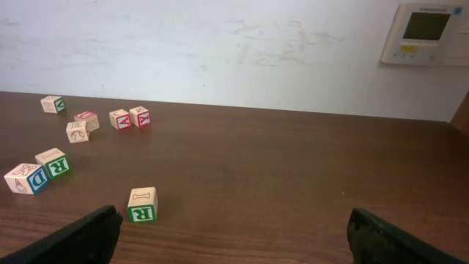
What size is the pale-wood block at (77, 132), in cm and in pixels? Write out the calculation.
Physical size ≈ 3.8 cm
Edge pixels: (76, 121), (79, 142)
Size in pixels = √((79 - 76)² + (142 - 121)²) = 21 px
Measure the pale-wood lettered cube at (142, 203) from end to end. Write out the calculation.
Physical size ≈ 4.1 cm
Edge pixels: (142, 188), (142, 222)
Size in pixels = 222 - 188 = 34 px
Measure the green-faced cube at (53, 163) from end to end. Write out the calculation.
Physical size ≈ 4.1 cm
Edge pixels: (48, 150), (59, 175)
Size in pixels = √((59 - 48)² + (175 - 150)²) = 27 px
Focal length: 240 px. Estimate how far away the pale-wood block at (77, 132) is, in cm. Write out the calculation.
Depth = focal length × physical size / size in pixels = 240 × 3.8 / 21 = 43.4 cm
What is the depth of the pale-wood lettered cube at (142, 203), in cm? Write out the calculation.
Depth = focal length × physical size / size in pixels = 240 × 4.1 / 34 = 28.9 cm
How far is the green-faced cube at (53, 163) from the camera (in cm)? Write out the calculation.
Depth = focal length × physical size / size in pixels = 240 × 4.1 / 27 = 36.4 cm
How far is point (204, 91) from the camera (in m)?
0.613
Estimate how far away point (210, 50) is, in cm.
56.1
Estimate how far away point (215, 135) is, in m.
0.492
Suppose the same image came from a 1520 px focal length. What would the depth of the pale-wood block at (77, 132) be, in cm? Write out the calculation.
Depth = focal length × physical size / size in pixels = 1520 × 3.8 / 21 = 275.0 cm
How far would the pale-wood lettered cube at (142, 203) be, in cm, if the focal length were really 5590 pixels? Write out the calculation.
Depth = focal length × physical size / size in pixels = 5590 × 4.1 / 34 = 674.1 cm
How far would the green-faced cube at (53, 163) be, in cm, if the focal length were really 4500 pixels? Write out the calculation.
Depth = focal length × physical size / size in pixels = 4500 × 4.1 / 27 = 683.3 cm
